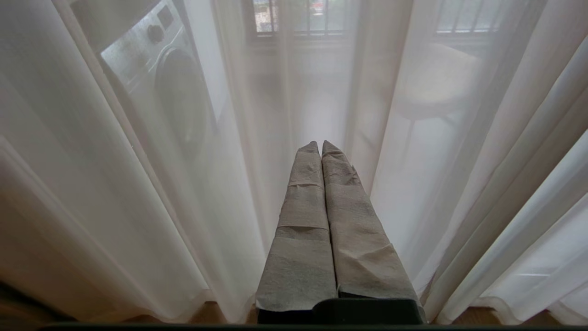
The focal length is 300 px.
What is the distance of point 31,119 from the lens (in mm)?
536

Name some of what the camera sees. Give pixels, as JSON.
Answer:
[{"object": "white front-loading washing machine", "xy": [156, 60]}]
